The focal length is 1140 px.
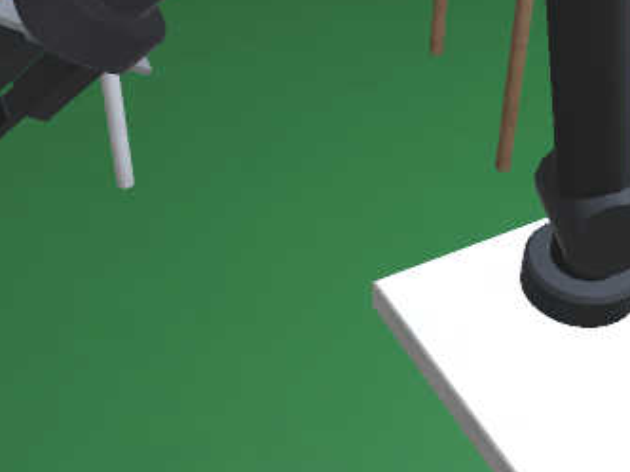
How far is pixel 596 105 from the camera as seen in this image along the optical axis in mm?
764

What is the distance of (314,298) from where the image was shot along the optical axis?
181.5 centimetres

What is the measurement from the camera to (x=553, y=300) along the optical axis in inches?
34.98

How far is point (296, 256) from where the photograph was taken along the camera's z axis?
1.883 m
